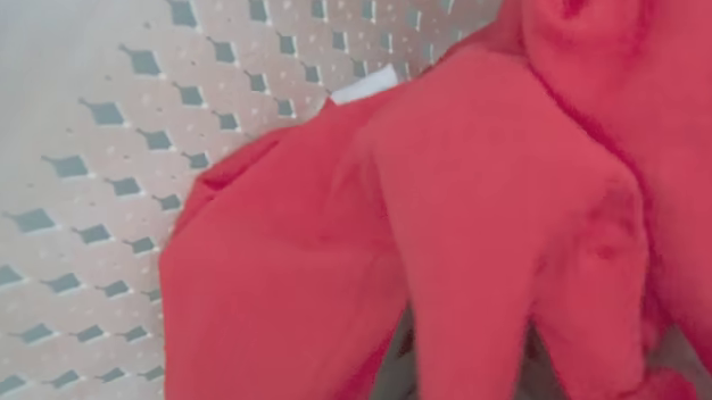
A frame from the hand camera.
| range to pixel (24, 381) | 148 mm |
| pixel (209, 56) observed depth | 136 mm |
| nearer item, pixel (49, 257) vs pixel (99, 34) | pixel (99, 34) |
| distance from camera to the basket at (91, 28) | 113 mm |
